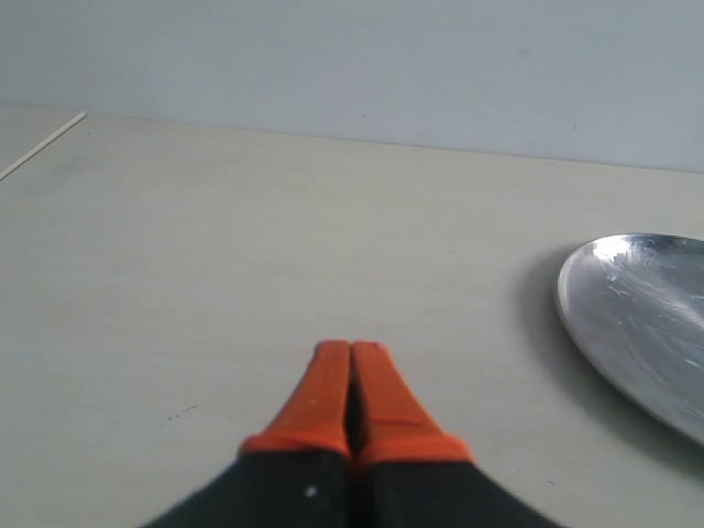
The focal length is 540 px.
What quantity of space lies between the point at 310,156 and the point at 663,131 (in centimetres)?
41.2

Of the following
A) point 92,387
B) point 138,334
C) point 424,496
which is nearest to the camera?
point 424,496

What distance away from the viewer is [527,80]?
2.014 feet

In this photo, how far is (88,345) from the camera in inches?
13.95

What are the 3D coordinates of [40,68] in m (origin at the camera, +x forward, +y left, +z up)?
(0.639, 0.362, 0.199)

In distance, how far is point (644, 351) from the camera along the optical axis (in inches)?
15.31

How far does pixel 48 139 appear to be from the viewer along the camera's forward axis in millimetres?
602

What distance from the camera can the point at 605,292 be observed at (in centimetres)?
44.2

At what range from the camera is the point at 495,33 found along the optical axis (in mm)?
587

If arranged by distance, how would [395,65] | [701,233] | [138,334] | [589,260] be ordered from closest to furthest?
[138,334], [589,260], [701,233], [395,65]

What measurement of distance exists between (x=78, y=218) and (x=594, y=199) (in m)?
0.510

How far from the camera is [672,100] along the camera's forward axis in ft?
2.024

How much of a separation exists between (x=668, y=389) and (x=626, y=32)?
395 millimetres

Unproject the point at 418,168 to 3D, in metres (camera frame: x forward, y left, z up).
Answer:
(0.614, -0.078, 0.080)

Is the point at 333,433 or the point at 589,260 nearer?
the point at 333,433

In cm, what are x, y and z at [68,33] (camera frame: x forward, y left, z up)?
(61.3, 31.5, 23.1)

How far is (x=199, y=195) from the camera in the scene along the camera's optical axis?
526mm

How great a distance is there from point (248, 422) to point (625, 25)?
54.6cm

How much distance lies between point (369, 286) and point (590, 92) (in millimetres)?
377

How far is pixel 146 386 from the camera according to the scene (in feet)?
1.082

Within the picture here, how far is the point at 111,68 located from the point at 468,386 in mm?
538

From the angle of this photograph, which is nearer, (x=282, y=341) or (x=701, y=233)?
(x=282, y=341)

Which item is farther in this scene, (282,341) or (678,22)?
(678,22)
